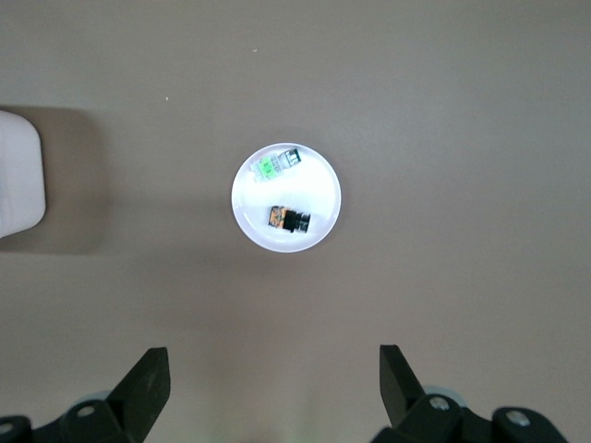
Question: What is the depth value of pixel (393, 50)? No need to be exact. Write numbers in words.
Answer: Fifty-eight centimetres

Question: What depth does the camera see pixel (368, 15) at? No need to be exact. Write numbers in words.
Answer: Fifty-seven centimetres

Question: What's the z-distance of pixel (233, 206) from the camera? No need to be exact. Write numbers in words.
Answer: Sixty-one centimetres

